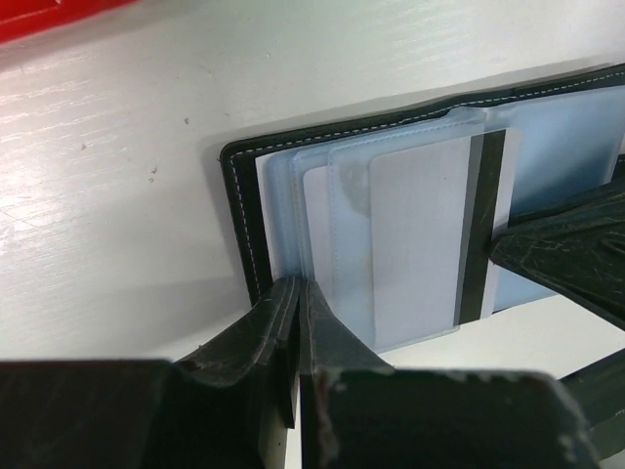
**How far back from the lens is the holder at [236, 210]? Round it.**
13 centimetres.

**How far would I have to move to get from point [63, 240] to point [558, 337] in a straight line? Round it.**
25 centimetres.

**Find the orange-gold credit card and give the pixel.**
Not in frame.

